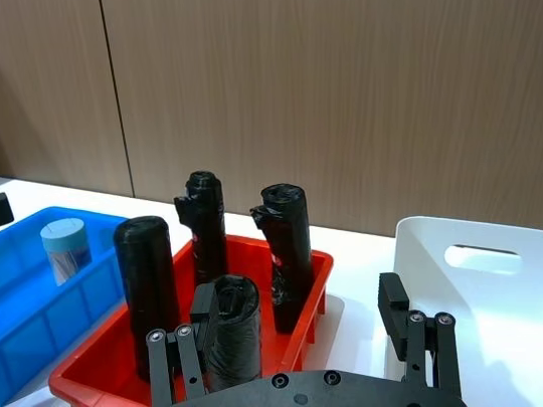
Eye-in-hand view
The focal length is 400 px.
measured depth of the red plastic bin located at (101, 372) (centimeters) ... 34.3
